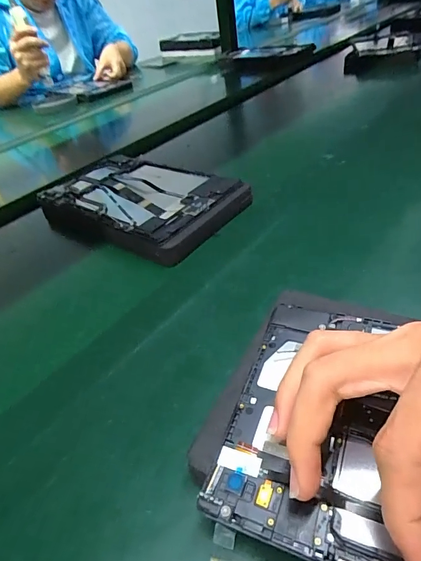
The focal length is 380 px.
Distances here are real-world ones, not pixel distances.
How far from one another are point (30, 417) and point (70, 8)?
143.0cm

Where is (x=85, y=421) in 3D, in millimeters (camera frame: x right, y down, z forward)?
(-86, 97, 258)

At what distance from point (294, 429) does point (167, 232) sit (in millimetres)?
265

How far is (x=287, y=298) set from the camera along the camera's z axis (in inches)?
11.45

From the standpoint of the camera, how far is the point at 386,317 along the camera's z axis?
0.263m

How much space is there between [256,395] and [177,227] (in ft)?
0.724

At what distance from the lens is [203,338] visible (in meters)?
0.304

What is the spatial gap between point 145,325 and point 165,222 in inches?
5.35

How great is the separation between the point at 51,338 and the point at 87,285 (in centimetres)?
7.8

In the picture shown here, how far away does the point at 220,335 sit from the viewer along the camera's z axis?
0.305 metres

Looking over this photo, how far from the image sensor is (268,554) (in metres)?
0.168

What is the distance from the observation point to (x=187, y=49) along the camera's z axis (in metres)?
1.355

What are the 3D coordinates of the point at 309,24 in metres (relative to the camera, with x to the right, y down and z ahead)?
(0.413, -1.064, 1.562)

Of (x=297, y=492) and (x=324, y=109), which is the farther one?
(x=324, y=109)

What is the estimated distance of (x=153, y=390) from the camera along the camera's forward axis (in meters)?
0.271

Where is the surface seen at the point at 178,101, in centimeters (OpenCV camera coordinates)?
(-9.6, -52.9, 111.4)

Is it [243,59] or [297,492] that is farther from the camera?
[243,59]

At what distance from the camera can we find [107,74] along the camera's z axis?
1153 mm

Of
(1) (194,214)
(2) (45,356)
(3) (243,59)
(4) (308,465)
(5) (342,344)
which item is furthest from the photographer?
(3) (243,59)

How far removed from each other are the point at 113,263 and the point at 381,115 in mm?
854

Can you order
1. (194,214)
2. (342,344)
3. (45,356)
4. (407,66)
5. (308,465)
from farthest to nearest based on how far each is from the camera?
(407,66) → (194,214) → (45,356) → (342,344) → (308,465)

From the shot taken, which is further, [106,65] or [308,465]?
[106,65]

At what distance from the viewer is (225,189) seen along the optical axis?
0.450 meters
